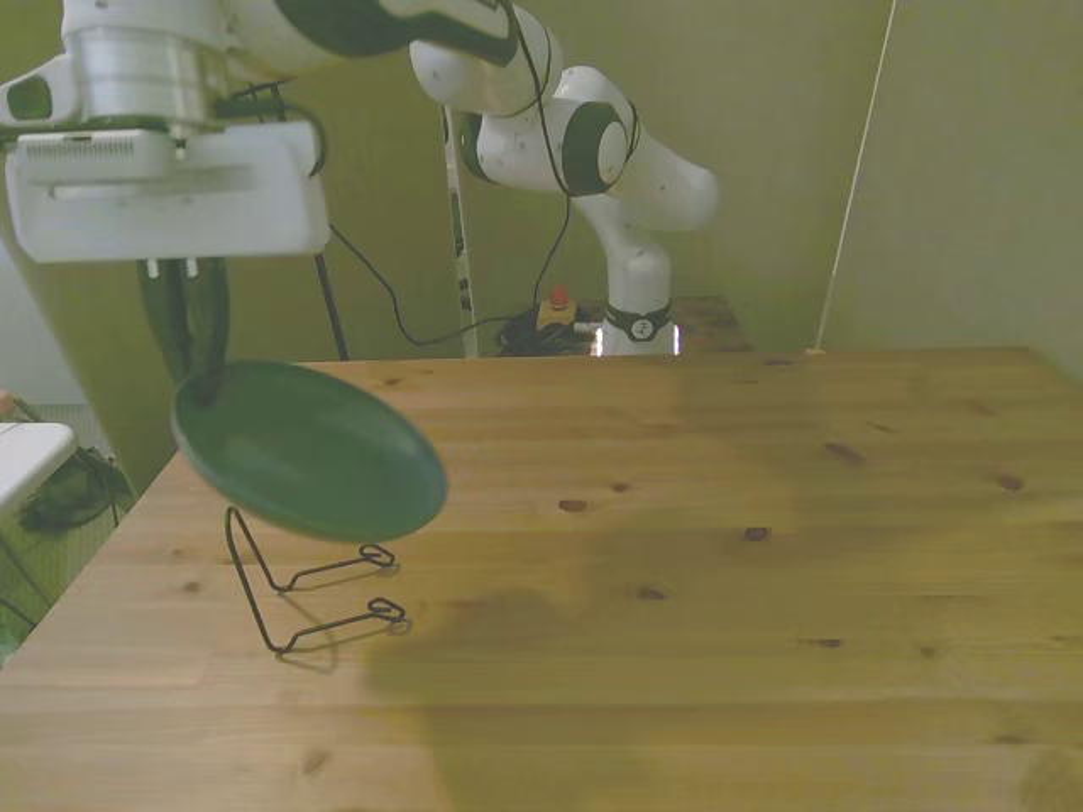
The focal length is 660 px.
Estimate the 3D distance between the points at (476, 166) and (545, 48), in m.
0.179
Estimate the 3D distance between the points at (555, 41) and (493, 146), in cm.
13.5
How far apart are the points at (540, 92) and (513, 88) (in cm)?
5.0
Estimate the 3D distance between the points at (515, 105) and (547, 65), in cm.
5.2
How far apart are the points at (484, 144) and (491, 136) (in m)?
0.015
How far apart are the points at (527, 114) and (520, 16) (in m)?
0.106
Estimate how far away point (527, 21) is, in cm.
65.8
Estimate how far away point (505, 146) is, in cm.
77.6
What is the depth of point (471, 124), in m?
0.788
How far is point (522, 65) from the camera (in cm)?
65.9
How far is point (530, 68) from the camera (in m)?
0.667
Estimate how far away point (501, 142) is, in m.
0.777
